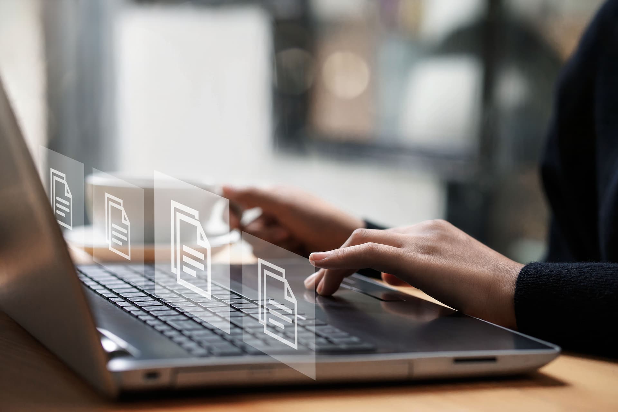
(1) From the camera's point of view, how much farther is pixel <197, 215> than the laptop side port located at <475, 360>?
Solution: 11.8 inches
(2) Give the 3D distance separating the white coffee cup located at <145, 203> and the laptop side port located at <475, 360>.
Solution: 14.6 inches
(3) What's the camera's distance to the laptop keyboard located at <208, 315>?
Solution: 19.5 inches
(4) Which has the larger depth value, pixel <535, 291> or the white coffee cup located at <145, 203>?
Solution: the white coffee cup located at <145, 203>
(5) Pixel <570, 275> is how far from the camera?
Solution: 21.5 inches
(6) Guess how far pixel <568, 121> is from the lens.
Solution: 34.7 inches
